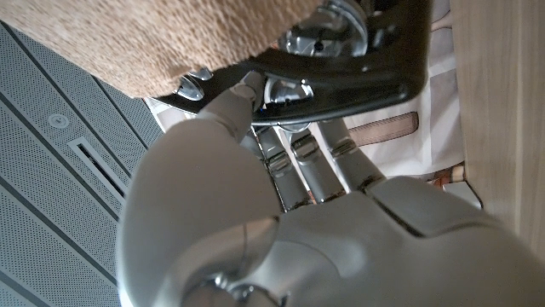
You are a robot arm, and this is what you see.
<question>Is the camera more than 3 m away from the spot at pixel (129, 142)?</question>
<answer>no</answer>
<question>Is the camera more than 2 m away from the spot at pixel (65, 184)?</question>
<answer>no</answer>
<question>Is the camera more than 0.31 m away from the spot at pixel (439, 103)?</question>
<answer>yes</answer>
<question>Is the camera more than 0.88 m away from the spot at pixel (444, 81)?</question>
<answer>no</answer>
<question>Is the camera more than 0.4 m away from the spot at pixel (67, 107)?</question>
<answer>yes</answer>
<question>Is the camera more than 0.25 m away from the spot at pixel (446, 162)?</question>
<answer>yes</answer>
